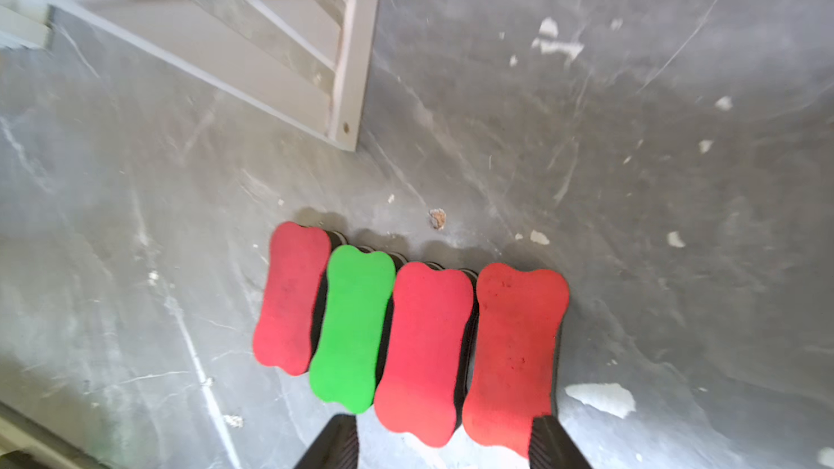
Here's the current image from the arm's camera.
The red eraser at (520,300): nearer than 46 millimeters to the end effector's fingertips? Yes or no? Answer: no
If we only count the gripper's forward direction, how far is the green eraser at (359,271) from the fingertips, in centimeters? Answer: That'd be 8.6 centimeters.
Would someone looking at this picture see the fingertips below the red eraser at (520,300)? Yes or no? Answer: Yes.
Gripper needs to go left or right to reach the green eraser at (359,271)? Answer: left
